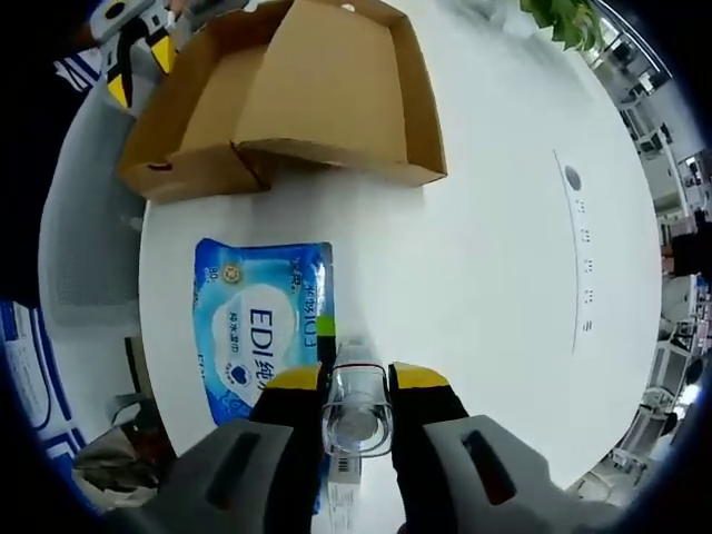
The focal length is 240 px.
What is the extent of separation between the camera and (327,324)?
0.18m

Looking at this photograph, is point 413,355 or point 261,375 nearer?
point 261,375

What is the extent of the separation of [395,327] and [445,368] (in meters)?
0.07

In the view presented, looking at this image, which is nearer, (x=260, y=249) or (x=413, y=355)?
(x=260, y=249)

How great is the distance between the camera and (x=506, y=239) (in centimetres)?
20.8

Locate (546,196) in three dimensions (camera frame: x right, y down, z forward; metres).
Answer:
(0.238, -0.084, 0.213)

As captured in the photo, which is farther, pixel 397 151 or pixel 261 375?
pixel 397 151

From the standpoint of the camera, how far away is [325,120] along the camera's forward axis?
159 mm

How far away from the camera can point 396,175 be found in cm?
18.3

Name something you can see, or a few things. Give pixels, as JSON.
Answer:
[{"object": "clear bottle", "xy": [356, 412]}]

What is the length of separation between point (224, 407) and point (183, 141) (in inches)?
12.57

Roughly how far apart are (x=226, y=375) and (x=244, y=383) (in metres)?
0.02

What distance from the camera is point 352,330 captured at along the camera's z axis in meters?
0.20

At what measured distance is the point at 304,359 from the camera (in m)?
0.16

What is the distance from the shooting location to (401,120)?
0.679ft

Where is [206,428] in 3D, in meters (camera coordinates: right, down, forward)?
(-0.183, 0.202, 0.186)

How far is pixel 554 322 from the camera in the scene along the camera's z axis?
20.0 cm

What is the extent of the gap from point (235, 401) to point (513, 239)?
0.31 m
